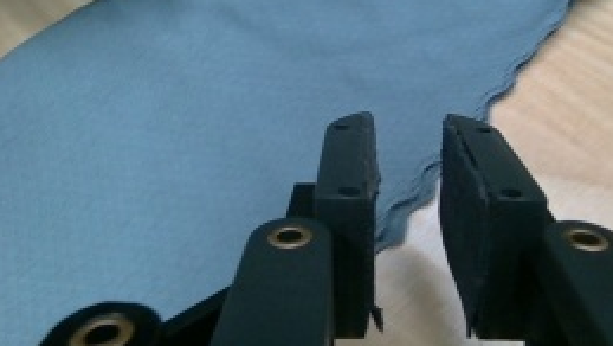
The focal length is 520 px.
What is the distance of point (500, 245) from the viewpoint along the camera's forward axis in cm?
7.1

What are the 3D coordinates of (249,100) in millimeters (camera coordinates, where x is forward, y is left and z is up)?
(151, 16, 21)

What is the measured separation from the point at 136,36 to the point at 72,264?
0.073 m

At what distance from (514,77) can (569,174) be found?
3.4 centimetres

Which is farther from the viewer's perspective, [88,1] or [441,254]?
[88,1]

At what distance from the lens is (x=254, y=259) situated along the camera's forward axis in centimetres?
6.8

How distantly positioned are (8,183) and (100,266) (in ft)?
0.124

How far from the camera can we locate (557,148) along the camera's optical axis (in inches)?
5.24

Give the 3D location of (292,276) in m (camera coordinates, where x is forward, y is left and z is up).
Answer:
(0.065, 0.002, -0.013)

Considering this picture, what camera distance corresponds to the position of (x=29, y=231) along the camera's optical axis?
5.50 inches

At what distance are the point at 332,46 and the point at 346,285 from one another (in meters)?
0.098

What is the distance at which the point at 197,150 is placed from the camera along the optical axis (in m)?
0.145

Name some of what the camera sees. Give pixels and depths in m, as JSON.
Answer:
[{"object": "cloth", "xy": [221, 95], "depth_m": 0.153}]

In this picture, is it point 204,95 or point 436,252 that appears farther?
point 204,95

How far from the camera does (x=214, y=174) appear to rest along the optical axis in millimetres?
141

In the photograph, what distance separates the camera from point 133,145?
5.83 inches

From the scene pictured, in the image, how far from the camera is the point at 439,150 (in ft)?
0.449

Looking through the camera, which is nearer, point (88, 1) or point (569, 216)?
point (569, 216)
